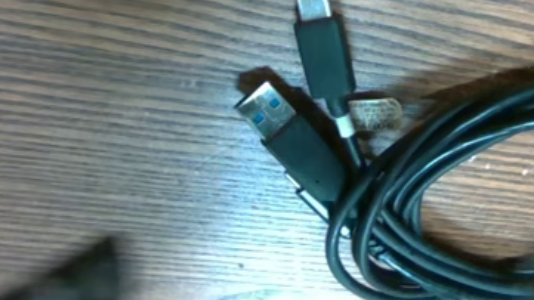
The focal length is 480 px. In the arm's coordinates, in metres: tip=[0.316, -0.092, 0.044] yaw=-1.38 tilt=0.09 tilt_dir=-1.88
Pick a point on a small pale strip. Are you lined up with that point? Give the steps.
Small pale strip: at (374, 111)
Going straight down, the gripper lands at: (318, 122)
Offset right in the picture: about 0.017 m
Offset up in the picture: about 0.002 m
Picture right, in the arm's axes = (cos(yaw), sin(yaw)) = (cos(-1.38), sin(-1.38)) = (0.190, -0.982)
Picture up, in the arm's axes = (-sin(yaw), cos(yaw)) = (0.982, 0.190)
Move = offset right * picture right + offset up * picture up = 0.017 * (0.190, -0.982) + 0.002 * (0.982, 0.190) = (0.005, -0.016) m
New position = tip + move = (0.316, -0.092) + (0.005, -0.016) = (0.321, -0.108) m
Length of the move = sqrt(0.005^2 + (-0.016)^2) = 0.017 m
Lined up (within 0.02 m)? 0.017 < 0.02, so yes
